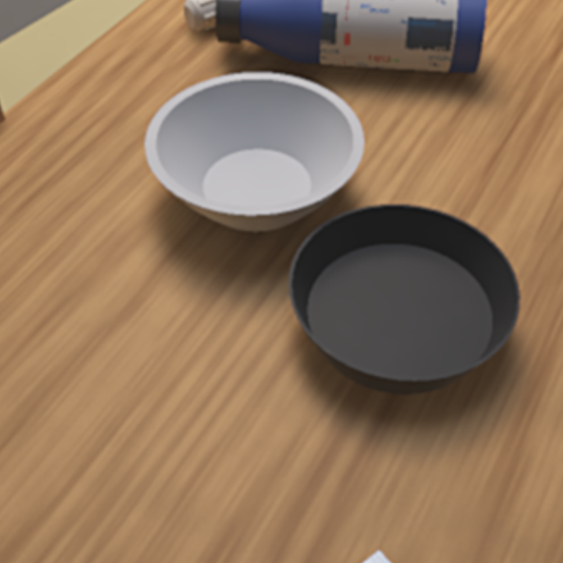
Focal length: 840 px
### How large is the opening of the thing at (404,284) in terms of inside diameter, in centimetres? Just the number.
8.9

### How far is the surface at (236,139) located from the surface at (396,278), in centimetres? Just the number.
11.3

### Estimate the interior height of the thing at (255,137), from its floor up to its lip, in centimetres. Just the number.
2.8

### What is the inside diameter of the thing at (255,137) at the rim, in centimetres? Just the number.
8.8

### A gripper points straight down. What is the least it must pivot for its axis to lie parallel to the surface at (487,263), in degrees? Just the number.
21

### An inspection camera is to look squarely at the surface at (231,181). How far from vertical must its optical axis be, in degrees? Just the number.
0

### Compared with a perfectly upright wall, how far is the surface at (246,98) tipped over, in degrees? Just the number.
31

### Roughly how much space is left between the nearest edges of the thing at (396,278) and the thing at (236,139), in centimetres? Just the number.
0.8

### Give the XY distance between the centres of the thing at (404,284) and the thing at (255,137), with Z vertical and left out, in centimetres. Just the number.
9.9

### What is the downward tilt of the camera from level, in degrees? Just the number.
49

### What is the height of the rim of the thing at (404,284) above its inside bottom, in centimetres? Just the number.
1.7

